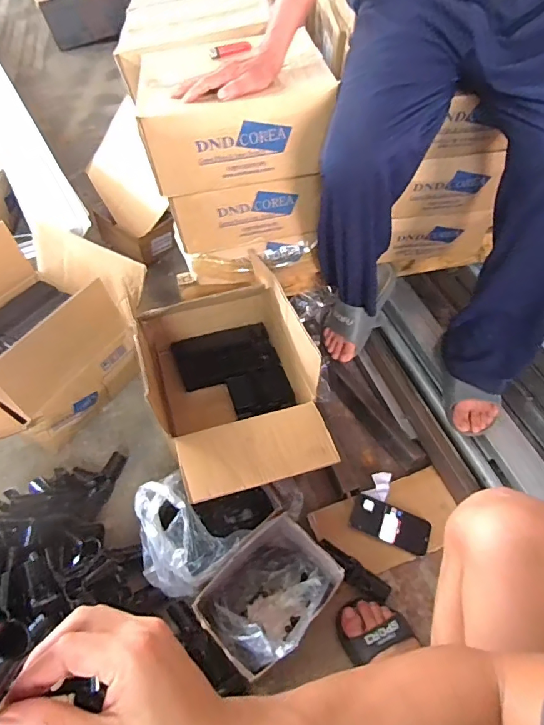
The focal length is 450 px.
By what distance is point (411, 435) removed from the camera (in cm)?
95.2

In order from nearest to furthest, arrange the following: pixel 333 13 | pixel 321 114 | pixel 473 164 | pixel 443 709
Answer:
pixel 443 709
pixel 321 114
pixel 473 164
pixel 333 13

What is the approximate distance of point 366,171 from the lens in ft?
2.083

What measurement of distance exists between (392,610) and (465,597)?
0.333 meters

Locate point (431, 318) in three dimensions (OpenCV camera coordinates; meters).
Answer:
(0.376, -0.104, 1.063)

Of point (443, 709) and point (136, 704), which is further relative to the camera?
point (443, 709)

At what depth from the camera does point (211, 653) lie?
69.2cm

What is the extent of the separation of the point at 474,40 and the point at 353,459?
72.6 cm

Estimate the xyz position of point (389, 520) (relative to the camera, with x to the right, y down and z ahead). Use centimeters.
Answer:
(21.9, 29.5, 84.0)

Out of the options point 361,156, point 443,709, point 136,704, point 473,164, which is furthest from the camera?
point 473,164

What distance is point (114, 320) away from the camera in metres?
0.936

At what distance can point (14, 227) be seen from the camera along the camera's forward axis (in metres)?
1.302

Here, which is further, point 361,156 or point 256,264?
point 256,264

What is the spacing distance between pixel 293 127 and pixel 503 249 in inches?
15.97

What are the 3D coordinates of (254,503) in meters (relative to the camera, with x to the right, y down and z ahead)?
(-0.034, 0.267, 0.851)

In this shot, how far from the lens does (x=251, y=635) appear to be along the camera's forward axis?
65.5 cm

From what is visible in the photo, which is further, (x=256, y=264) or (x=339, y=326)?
(x=339, y=326)

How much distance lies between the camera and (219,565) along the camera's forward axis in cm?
70.2

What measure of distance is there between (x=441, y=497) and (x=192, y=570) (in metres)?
0.485

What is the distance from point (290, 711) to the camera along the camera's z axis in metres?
0.290

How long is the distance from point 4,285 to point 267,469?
73.9 centimetres

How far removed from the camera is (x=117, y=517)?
0.832 m

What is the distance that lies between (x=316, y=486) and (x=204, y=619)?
317mm
